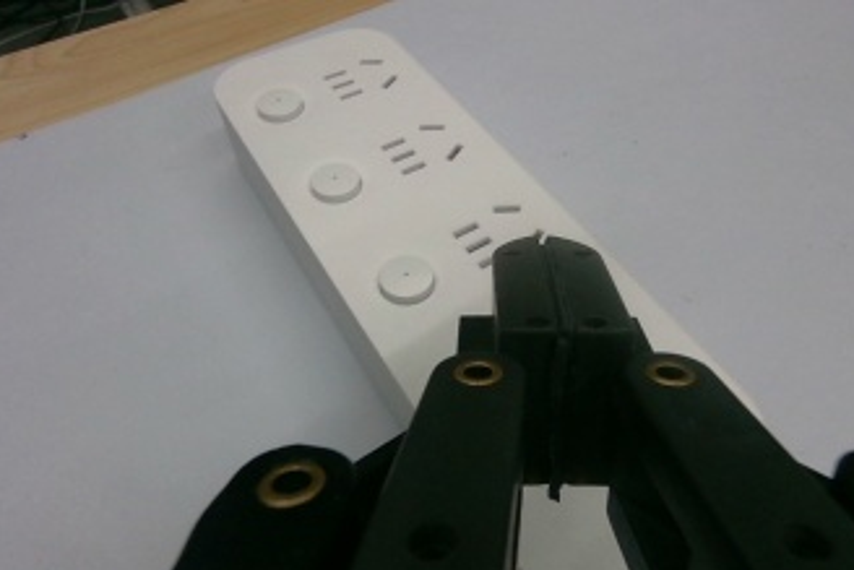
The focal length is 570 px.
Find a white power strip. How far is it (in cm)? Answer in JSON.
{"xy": [397, 193], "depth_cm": 16.4}
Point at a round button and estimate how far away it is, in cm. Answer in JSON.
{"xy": [407, 279], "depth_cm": 14.4}
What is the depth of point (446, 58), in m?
0.261
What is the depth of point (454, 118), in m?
0.183
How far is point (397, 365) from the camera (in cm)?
13.4
